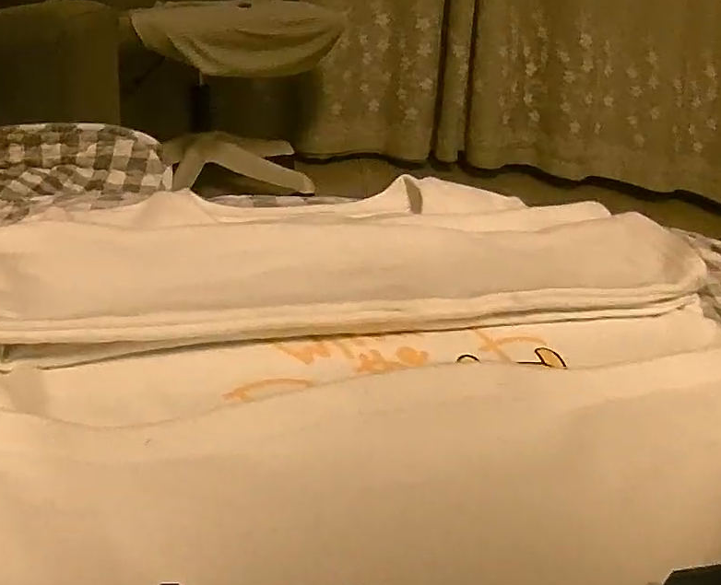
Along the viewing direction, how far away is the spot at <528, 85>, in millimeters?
1940 mm
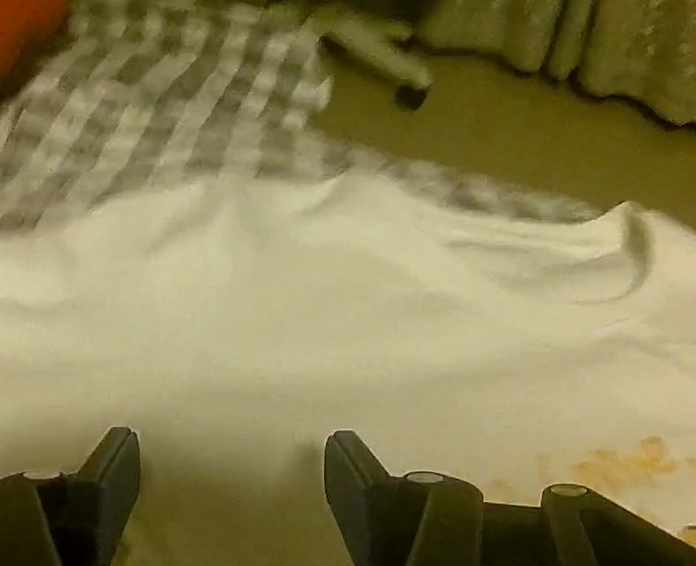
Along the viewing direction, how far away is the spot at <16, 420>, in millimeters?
179 mm
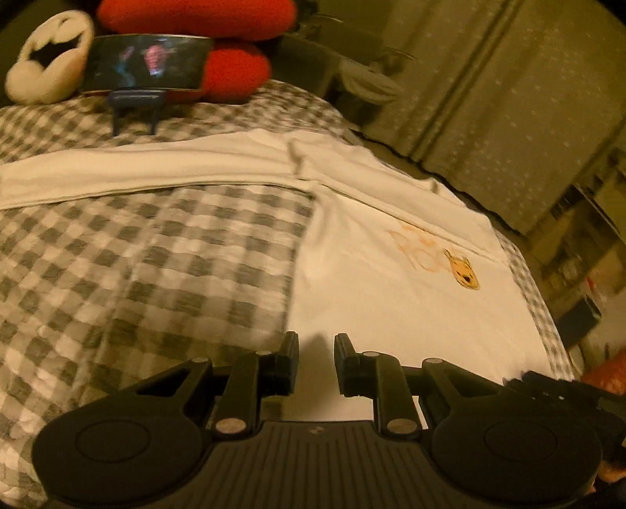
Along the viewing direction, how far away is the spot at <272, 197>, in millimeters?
274 mm
